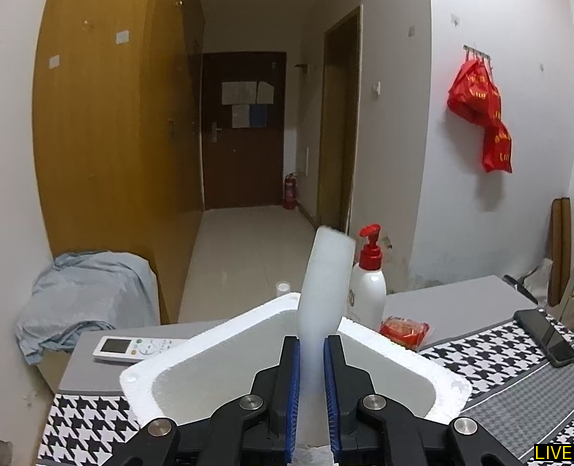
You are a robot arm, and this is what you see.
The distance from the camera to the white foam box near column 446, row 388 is 0.15 meters.
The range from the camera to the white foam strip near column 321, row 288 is 0.13 meters.
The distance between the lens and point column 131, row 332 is 0.44 meters.
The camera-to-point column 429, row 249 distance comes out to 1.46 meters.
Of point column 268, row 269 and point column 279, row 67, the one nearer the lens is point column 268, row 269.
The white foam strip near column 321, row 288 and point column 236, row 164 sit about 3.79 meters from each other.
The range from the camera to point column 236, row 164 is 3.74 meters.
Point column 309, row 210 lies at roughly 3.35 meters from the camera.
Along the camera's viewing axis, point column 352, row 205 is 2.19 meters out.
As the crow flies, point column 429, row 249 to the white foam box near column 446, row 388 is 1.46 meters.
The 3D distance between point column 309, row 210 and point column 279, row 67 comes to 1.91 meters.
